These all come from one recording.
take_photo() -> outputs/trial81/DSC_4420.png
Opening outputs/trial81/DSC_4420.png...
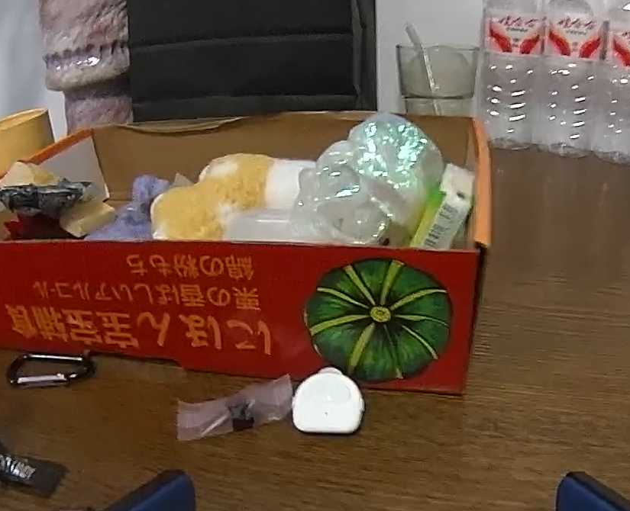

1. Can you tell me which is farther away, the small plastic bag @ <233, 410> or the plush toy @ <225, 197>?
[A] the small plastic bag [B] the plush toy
[B]
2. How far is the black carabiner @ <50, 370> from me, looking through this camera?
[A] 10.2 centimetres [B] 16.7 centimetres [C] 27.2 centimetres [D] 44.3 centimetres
[C]
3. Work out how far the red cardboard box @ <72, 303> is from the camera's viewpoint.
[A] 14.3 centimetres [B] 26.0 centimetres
[B]
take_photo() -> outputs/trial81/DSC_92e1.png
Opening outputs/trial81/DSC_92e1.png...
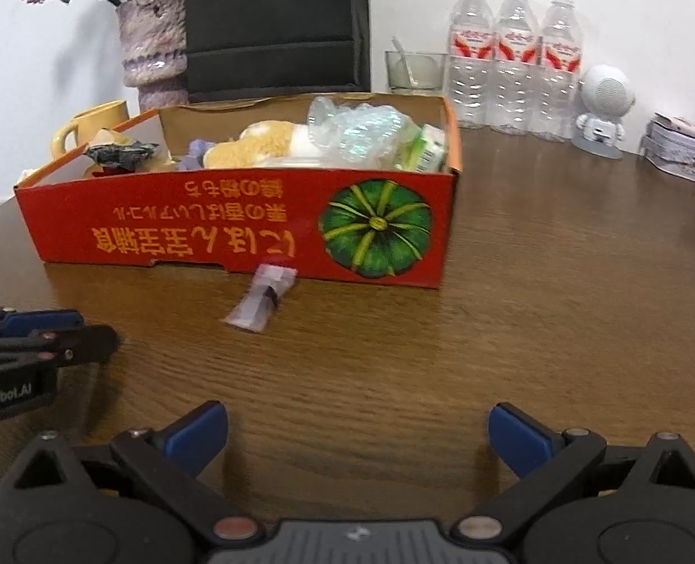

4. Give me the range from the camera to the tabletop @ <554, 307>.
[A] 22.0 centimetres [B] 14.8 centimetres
[A]
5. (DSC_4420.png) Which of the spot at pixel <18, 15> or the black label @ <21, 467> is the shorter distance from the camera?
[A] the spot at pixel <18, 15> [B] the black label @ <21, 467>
[B]
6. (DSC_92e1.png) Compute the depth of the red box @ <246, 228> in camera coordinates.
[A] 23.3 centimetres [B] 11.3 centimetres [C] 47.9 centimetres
[A]
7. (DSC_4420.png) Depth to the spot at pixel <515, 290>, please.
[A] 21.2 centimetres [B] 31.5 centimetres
[B]
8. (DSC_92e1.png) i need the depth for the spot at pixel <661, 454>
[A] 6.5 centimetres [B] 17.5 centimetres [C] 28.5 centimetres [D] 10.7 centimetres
[A]
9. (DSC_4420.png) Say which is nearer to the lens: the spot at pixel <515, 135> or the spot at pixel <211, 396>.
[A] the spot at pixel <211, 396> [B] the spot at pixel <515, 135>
[A]
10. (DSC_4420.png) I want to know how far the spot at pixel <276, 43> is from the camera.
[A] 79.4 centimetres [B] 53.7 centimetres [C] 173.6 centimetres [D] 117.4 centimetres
[B]
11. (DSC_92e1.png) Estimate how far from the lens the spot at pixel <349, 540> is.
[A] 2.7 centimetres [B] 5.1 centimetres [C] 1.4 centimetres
[B]
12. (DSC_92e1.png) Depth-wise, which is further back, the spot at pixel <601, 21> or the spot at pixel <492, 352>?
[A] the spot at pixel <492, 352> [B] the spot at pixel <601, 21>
[B]
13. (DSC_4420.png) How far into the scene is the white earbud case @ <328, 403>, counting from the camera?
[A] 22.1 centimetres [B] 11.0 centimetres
[A]
